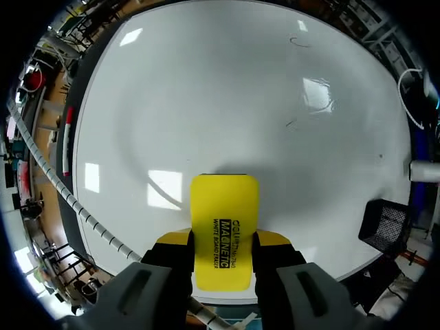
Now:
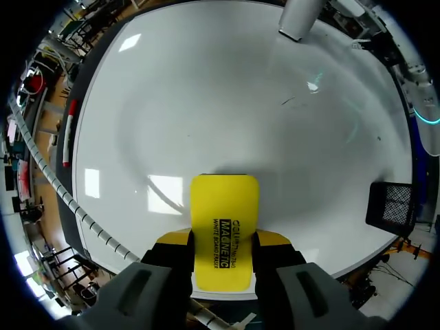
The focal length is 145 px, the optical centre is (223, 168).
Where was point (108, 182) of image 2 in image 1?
[108, 177]
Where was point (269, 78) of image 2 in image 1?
[271, 80]
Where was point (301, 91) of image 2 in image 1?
[302, 94]
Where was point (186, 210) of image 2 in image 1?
[186, 205]
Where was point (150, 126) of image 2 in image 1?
[149, 123]
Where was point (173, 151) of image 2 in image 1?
[172, 150]
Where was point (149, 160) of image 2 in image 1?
[149, 158]
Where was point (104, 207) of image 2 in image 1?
[104, 201]
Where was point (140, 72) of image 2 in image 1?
[140, 67]
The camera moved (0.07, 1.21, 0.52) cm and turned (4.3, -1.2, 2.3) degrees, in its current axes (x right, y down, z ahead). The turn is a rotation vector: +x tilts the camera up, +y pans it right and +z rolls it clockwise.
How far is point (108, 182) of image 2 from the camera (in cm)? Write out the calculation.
Match in image 1: (108, 177)
Lens distortion: too large to triangulate
Depth by eye ≈ 15.1 cm
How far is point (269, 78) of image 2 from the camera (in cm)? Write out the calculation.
Match in image 1: (271, 80)
Lens distortion: too large to triangulate
Depth by eye ≈ 15.0 cm
